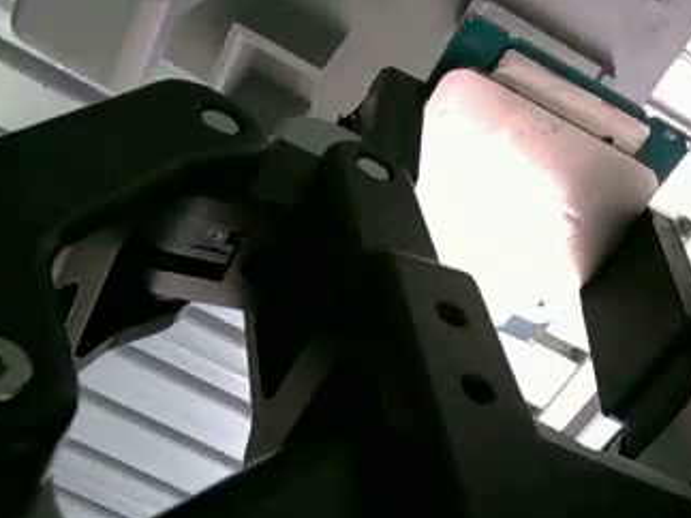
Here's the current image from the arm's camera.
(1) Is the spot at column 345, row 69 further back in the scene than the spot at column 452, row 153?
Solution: yes
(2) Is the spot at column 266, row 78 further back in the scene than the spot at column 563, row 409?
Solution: no
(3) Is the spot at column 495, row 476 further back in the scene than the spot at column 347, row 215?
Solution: no
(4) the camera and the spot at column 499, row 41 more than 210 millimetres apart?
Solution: no
